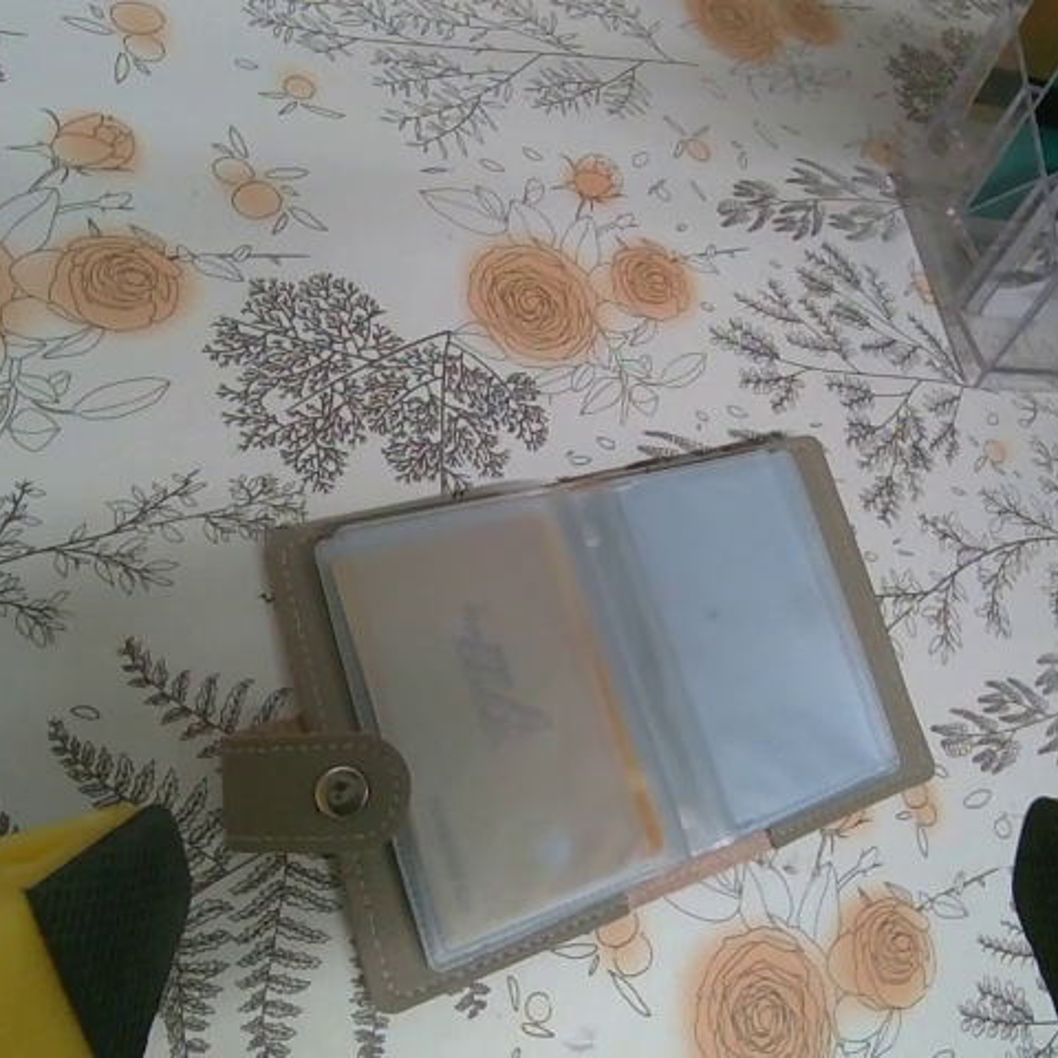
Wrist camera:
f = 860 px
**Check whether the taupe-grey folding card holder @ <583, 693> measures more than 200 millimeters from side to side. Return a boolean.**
false

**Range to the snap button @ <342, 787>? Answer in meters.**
0.164 meters

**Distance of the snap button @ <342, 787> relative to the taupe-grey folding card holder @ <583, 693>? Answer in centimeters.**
6.1 centimeters

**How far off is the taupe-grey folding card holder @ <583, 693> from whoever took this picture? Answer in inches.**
8.0 inches

